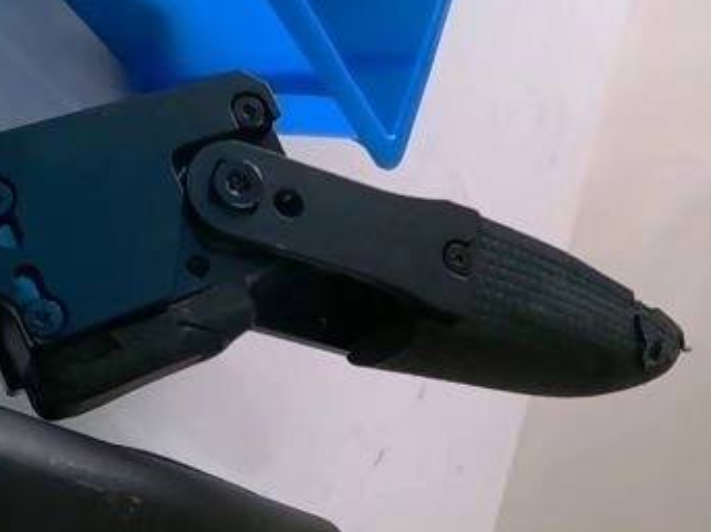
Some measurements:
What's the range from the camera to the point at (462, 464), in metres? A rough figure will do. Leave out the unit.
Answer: 0.50
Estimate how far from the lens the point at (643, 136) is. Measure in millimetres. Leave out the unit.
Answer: 655
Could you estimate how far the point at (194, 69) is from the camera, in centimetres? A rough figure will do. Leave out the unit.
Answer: 23
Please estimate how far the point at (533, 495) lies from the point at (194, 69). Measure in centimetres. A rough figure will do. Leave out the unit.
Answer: 43
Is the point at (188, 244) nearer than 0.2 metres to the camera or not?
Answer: yes
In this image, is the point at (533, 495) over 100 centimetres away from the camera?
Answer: no
